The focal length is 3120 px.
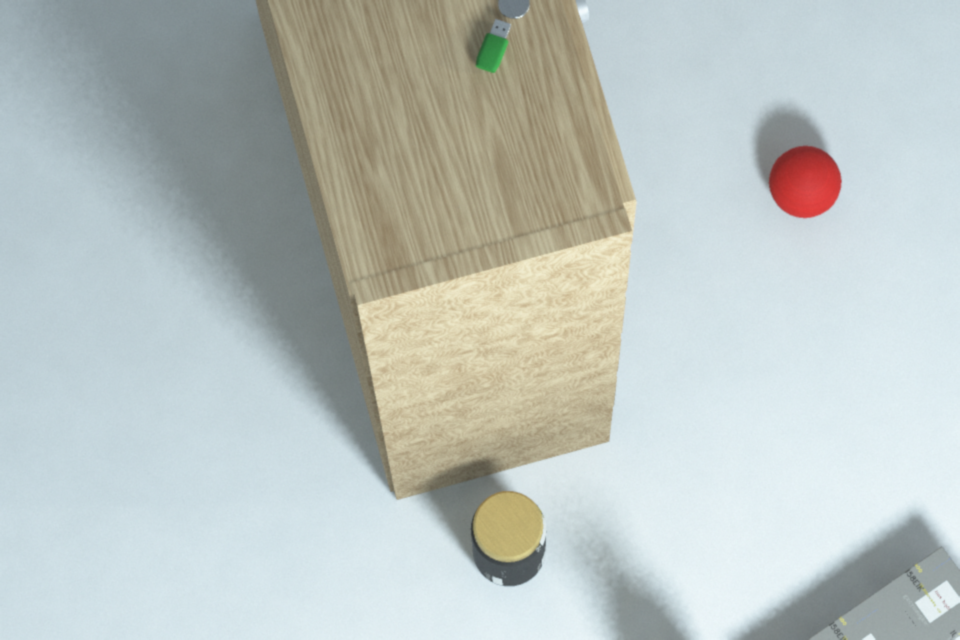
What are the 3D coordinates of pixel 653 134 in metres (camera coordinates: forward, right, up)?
(2.914, 0.162, 0.173)

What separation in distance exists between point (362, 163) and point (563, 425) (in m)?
0.568

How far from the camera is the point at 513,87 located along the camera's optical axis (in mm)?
2229

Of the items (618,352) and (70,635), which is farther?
(70,635)

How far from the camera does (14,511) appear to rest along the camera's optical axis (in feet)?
9.281

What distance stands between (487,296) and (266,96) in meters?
0.728

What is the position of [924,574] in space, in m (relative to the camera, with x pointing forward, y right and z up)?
(2.731, 0.389, -0.223)

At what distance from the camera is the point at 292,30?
224.3 cm

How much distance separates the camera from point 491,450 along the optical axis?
273.8 centimetres

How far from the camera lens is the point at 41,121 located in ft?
9.601

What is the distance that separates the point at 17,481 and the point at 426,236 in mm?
770

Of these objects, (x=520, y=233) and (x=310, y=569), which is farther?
(x=310, y=569)

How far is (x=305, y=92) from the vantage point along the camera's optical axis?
2.230 metres

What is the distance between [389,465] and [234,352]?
246 mm

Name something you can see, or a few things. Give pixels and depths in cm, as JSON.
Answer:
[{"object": "ball", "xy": [805, 181], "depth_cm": 283.1}, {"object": "jar", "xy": [508, 538], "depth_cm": 269.0}]

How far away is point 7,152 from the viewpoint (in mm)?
2919

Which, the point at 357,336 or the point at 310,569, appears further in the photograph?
the point at 310,569

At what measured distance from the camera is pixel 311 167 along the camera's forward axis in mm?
2326
